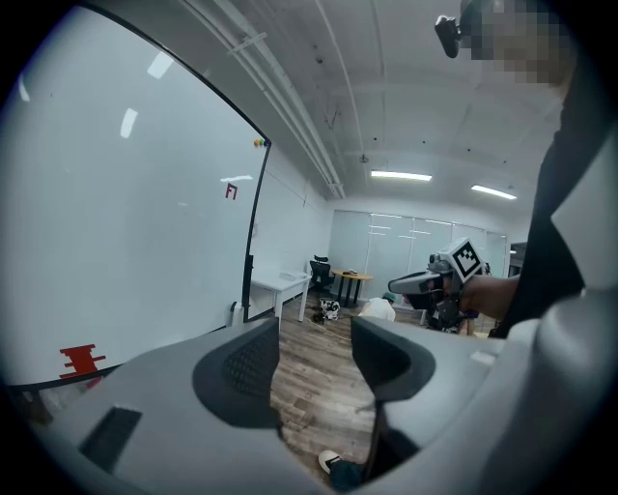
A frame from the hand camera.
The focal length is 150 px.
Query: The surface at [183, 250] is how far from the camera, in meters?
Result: 0.371 m
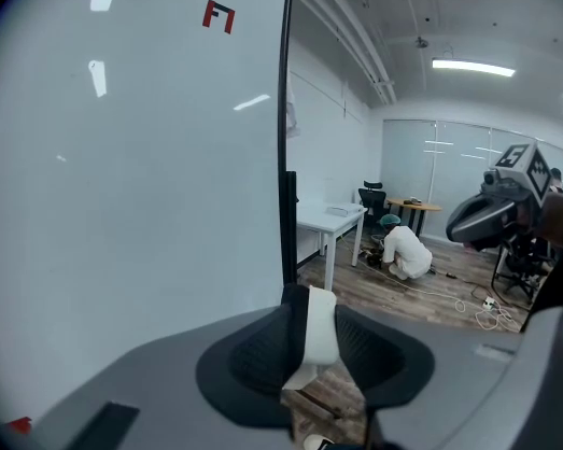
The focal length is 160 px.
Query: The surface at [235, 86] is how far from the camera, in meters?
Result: 0.199 m
